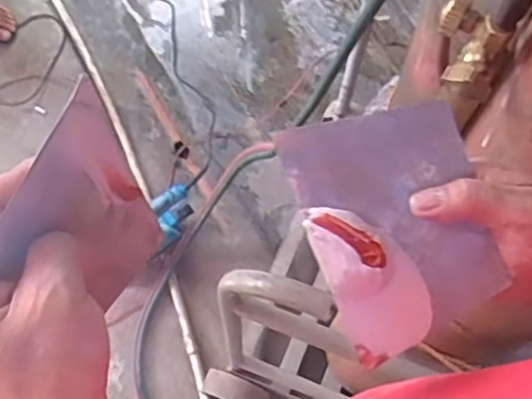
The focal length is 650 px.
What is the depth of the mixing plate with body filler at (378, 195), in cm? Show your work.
Edge pixels: (336, 120), (416, 345)
True span: about 13.4 cm
Span in the image = sqrt((416 - 336)^2 + (345 - 120)^2) = 239 px
Depth = focal length * true span / span in the image = 650 * 13.4 / 239 = 36.4 cm
